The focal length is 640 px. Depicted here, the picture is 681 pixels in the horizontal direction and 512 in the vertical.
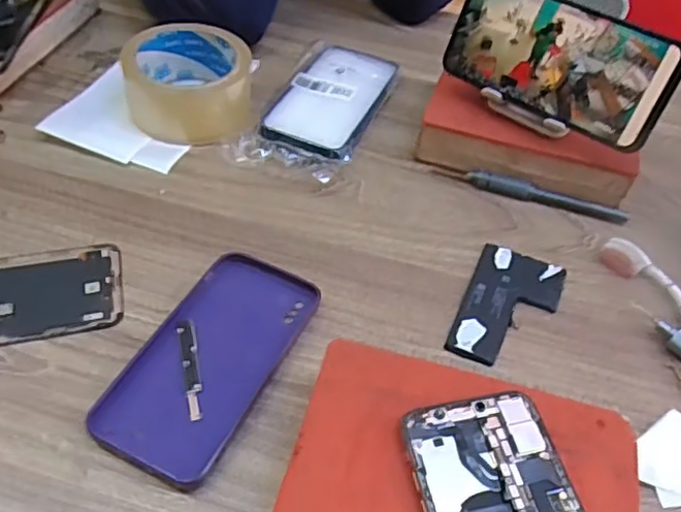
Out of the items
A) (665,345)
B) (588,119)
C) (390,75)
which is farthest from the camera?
(390,75)

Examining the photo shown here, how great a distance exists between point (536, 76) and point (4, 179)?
0.39 m

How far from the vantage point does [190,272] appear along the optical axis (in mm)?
418

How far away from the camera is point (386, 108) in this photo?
1.774ft

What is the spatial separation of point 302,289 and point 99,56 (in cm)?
31.6

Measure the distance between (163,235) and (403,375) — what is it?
7.90 inches

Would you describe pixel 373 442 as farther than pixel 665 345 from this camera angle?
No

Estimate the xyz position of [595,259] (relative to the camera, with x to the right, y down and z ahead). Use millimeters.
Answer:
(179, 3, 450)

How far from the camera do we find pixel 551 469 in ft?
0.97

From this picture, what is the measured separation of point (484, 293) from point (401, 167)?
0.14 metres

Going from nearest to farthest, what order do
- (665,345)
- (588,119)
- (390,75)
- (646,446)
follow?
(646,446) < (665,345) < (588,119) < (390,75)

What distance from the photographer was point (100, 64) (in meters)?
0.56

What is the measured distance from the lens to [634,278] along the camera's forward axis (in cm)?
43.7

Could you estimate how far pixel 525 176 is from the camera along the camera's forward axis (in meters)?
0.48

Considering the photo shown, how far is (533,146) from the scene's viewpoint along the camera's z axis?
46.4 cm

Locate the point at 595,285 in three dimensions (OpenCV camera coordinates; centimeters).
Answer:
(17.2, 2.0, 43.2)

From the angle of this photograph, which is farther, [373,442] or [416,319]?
[416,319]

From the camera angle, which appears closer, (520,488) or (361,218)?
(520,488)

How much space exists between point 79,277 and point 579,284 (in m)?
0.33

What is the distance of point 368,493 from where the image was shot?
0.961 ft

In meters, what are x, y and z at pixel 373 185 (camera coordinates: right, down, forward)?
(0.025, -0.053, 0.485)

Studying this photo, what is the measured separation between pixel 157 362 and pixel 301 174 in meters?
0.19

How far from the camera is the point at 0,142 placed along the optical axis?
483mm
